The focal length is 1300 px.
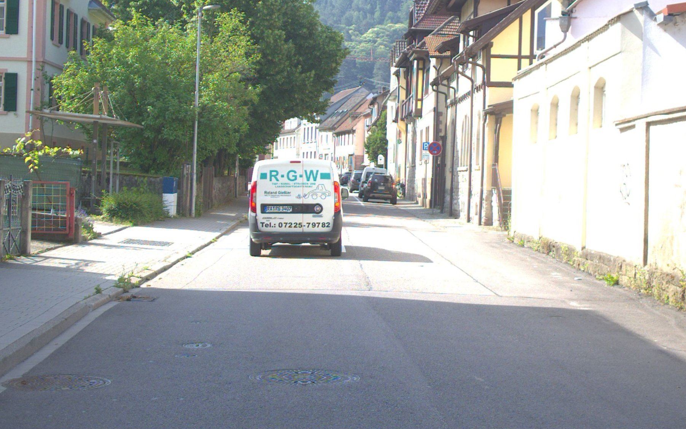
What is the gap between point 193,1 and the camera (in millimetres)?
53743

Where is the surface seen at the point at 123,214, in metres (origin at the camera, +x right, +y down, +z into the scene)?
(-5.73, -0.01, 33.96)

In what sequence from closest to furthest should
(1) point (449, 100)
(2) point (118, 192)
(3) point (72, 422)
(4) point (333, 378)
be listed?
(3) point (72, 422), (4) point (333, 378), (2) point (118, 192), (1) point (449, 100)

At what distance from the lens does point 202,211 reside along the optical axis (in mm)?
39891

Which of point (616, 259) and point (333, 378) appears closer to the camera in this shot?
point (333, 378)

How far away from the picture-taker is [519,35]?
4198 cm

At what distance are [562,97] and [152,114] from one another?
689 inches

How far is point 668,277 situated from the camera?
16955mm

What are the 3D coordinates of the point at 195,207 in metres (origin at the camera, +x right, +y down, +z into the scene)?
(-4.46, -0.21, 39.47)

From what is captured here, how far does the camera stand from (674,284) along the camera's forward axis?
1673cm

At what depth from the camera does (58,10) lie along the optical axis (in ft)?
175

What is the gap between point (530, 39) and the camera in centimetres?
4198

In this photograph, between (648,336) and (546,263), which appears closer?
(648,336)

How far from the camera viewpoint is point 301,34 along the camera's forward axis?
56510 millimetres

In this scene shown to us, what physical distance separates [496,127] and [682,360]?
100ft

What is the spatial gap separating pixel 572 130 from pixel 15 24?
33.7 m

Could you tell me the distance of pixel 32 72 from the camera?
173ft

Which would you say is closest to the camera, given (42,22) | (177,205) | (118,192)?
(118,192)

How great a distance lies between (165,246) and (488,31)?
77.5 feet

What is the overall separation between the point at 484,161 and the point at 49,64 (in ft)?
61.6

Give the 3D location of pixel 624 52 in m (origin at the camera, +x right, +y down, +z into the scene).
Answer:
(4.35, -2.48, 20.15)

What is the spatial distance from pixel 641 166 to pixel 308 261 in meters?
6.50
